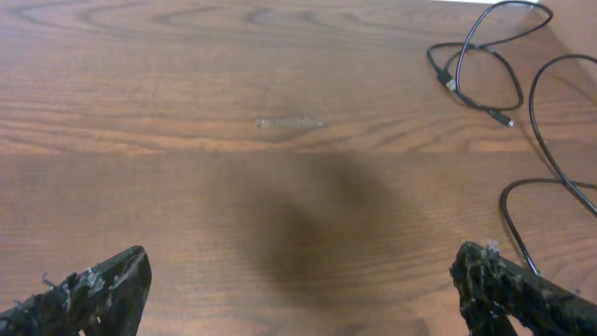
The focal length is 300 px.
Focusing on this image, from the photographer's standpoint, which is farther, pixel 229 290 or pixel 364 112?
pixel 364 112

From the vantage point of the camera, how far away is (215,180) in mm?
322

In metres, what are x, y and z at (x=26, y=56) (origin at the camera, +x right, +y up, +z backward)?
(-0.347, 0.142, -0.387)

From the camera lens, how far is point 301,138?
0.362 m

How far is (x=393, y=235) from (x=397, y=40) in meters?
0.333

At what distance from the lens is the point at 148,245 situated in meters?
0.279

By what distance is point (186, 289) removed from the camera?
0.263 meters

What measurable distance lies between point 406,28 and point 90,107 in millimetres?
484

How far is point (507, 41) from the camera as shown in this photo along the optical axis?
1.704 ft

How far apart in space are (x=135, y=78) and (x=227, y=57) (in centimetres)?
12.2

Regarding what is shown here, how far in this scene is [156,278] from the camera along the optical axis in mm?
265

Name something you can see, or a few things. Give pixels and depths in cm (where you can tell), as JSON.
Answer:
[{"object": "pale scuff", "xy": [290, 122], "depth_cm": 37.3}, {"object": "cables", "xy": [452, 85]}, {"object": "small plug", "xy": [506, 122], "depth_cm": 40.8}]

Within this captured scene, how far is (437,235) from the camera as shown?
0.313m

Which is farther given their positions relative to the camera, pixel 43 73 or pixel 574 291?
pixel 43 73

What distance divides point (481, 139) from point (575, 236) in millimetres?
143

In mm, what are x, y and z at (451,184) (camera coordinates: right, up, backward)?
(181, -21, -349)

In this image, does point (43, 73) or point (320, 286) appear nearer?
point (320, 286)

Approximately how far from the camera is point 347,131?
375 mm
